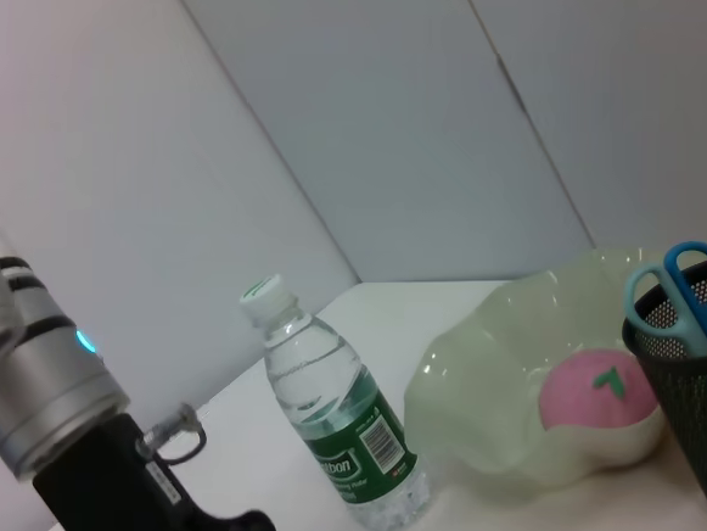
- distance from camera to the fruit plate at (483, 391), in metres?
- It's roughly 0.525 metres from the lens.
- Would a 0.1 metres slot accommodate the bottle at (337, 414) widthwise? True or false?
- True
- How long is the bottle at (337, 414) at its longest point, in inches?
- Maybe 7.2 inches.
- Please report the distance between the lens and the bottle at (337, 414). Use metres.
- About 0.449 metres.
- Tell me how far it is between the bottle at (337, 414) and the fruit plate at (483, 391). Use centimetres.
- Just about 12.9 centimetres.
